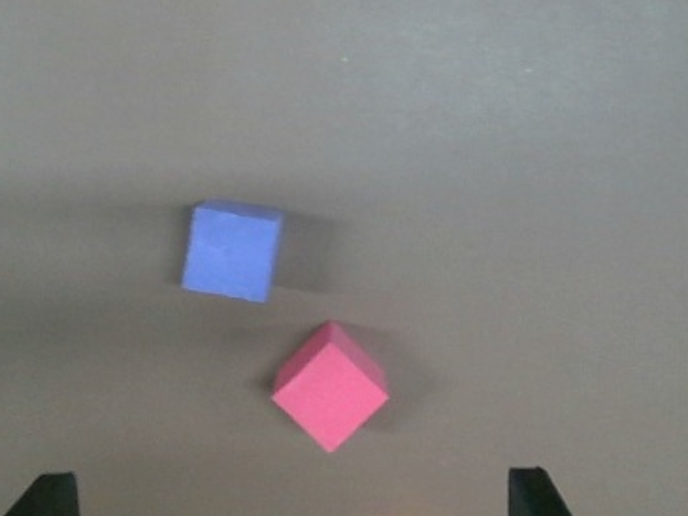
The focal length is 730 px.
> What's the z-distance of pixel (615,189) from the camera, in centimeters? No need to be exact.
55 cm.
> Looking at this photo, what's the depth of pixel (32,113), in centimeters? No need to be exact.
54 cm.
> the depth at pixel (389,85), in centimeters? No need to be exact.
54 cm.
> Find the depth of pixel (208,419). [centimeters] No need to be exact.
59 cm.
